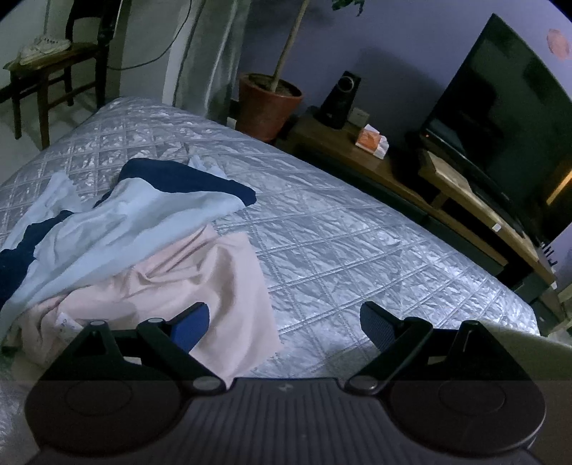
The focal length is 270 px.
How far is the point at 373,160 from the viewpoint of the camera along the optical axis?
0.975m

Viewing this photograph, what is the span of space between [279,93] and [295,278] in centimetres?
82.0

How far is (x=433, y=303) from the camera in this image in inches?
15.05

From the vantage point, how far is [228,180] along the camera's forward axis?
370 millimetres

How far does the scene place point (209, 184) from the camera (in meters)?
0.332

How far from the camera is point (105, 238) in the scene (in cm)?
19.6

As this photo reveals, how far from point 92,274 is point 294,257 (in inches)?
9.49

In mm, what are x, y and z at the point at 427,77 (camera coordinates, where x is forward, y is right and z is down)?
(937, 661, -766)

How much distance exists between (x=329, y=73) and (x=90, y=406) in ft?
4.425

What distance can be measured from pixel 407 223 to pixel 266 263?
0.328 metres

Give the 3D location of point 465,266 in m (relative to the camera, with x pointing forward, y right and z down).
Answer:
(0.494, 0.403, 0.056)

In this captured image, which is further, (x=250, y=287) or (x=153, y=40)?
(x=153, y=40)

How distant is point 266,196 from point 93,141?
327 mm

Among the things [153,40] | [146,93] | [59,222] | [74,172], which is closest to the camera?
[59,222]

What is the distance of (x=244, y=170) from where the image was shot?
416 millimetres

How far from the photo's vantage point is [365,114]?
1.155 meters

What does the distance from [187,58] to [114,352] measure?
1.126 meters

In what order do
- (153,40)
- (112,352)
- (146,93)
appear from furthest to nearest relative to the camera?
(146,93) → (153,40) → (112,352)

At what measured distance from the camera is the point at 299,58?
1.047 metres

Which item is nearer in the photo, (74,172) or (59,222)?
(59,222)

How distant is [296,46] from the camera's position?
1.008 metres

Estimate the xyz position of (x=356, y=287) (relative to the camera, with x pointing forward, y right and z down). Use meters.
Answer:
(0.348, 0.095, 0.062)
